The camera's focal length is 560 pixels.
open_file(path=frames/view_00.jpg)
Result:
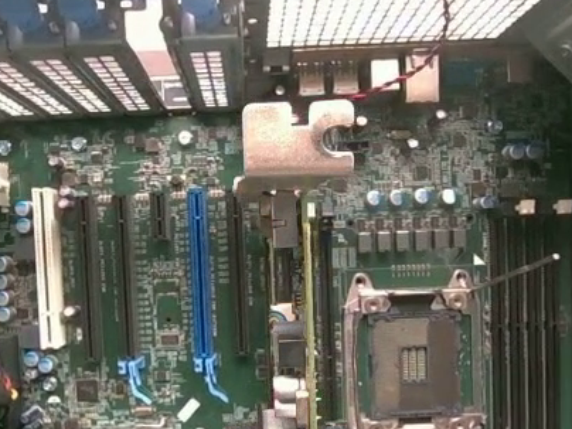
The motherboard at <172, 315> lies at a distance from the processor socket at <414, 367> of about 5.4in.
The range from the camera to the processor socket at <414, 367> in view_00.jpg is 12.0in.
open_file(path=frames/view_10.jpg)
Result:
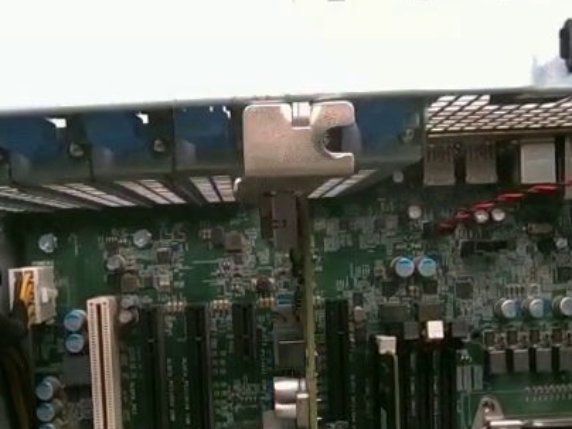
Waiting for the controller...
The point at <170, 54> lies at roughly 3.8in from the camera.
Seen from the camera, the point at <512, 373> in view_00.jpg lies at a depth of 12.1in.
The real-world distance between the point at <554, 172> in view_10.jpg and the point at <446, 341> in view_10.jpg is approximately 3.2in.
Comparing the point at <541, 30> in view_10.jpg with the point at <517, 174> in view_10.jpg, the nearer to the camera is the point at <541, 30> in view_10.jpg.
